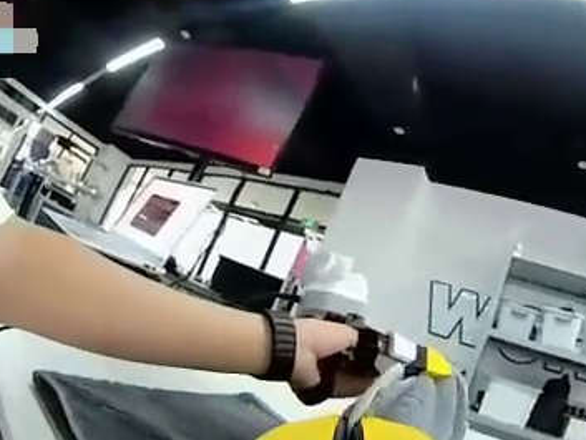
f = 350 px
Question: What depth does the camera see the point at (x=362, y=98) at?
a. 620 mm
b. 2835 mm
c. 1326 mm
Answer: b. 2835 mm

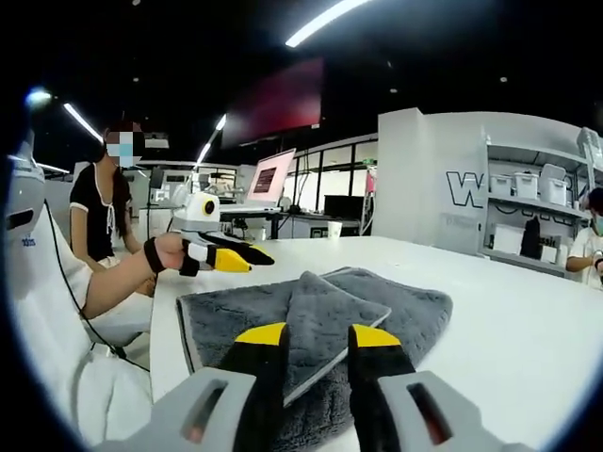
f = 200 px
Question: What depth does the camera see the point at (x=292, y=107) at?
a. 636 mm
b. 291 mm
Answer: a. 636 mm

